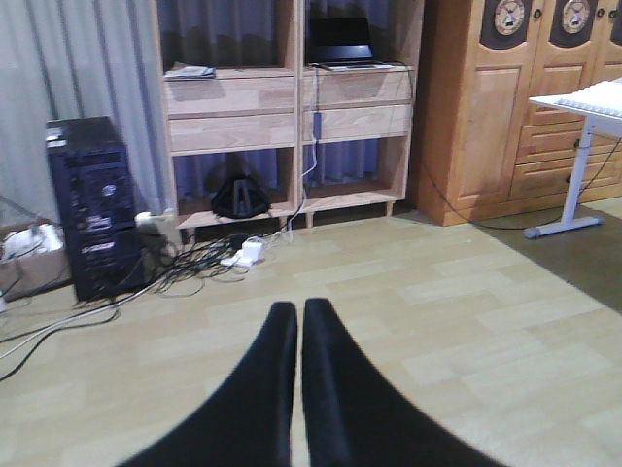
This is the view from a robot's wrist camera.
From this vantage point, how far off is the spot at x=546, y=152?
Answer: 246.7 cm
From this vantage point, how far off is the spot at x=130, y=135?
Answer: 232.4 cm
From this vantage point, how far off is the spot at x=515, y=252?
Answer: 215.7 cm
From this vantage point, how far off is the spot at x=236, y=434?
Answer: 6.6 cm
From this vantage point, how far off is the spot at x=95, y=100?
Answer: 222.0 cm
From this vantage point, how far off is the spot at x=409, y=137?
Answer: 234.8 cm
